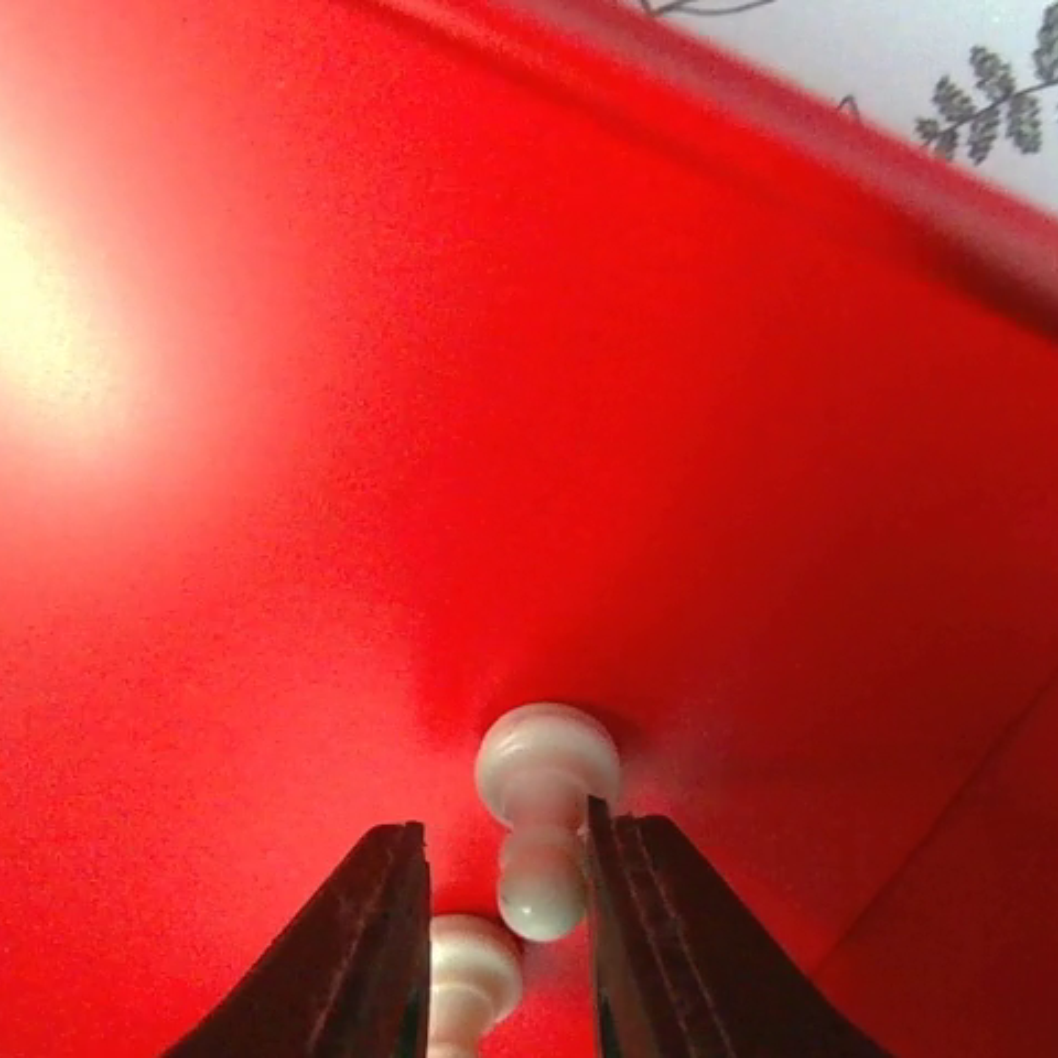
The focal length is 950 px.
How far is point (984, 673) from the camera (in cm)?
10.1
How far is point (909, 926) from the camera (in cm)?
10.8
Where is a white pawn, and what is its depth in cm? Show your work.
Location: (547, 765)
Endpoints: (506, 922), (567, 705)
Size in the image = √((567 - 506)² + (922 - 705)²) = 225 px
Real size ≈ 2.3 cm
Distance = focal length × real size / size in the image = 950 × 2.3 / 225 = 9.7 cm
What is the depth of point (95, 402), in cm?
9.2
